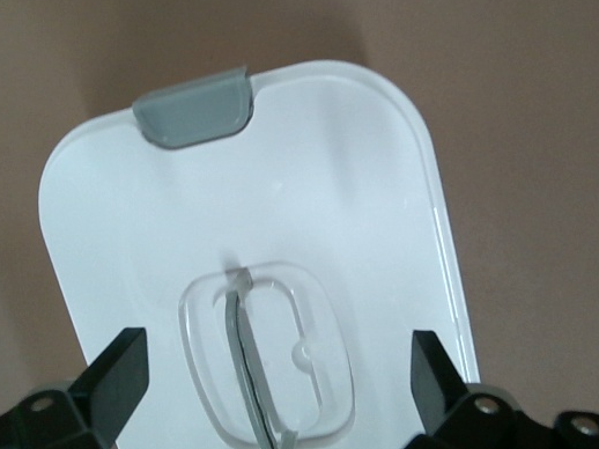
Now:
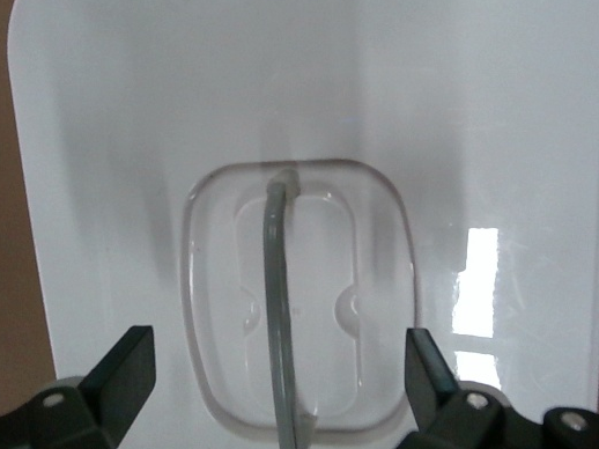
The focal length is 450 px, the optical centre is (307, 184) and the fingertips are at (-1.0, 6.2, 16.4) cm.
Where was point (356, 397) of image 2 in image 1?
[319, 414]
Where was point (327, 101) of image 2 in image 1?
[258, 227]
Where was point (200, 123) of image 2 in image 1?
[178, 253]
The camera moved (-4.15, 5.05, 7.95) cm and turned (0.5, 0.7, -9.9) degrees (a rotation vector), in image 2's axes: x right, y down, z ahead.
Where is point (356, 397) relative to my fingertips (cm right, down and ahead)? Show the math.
In image 1: (319, 414)
Lens distortion: small
Corrected for the turn = (319, 414) rotated by (-0.5, -0.7, 9.9) degrees = (273, 417)
Disparity in x = 273 - 356 = -83 px
Pixels from centre = 273 - 307 = -34 px
Depth = (focal length · move right - pixels from centre · move ahead) / disparity = (450 · (-4.15) - (-34) · 7.95) / (-83) = (-1867.5 - (-270.3)) / (-83) = -1597.2 / (-83) = 19.2 cm
Right of the camera = (x - centre x) · depth / focal length = (356 - 307) · 19.2 / 450 = 2.1 cm
Down from the camera = (y - centre y) · depth / focal length = (397 - 184) · 19.2 / 450 = 9.1 cm
Offset = (right, down, depth) - fingertips = (2.1, 9.1, 19.2) - (-1.0, 6.2, 16.4) = (3.1, 2.9, 2.8) cm
Is that point where the fingertips would close? no
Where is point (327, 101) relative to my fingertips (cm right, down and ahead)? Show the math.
In image 1: (258, 227)
Lens distortion: small
Corrected for the turn = (258, 227) rotated by (-0.5, -0.7, 9.9) degrees = (245, 221)
Disparity in y = 221 - 101 = 120 px
Pixels from centre = 221 - 184 = 37 px
Depth = (focal length · move down - pixels from centre · move ahead) / disparity = (450 · 5.05 - 37 · 7.95) / 120 = (2272.5 - 294.15) / 120 = 1978.35 / 120 = 16.5 cm
Right of the camera = (x - centre x) · depth / focal length = (327 - 307) · 16.5 / 450 = 0.7 cm
Down from the camera = (y - centre y) · depth / focal length = (101 - 184) · 16.5 / 450 = -3.0 cm
Offset = (right, down, depth) - fingertips = (0.7, -3.0, 16.5) - (-1.0, 6.2, 16.4) = (1.7, -9.2, 0.1) cm
Is that point where the fingertips would close? no
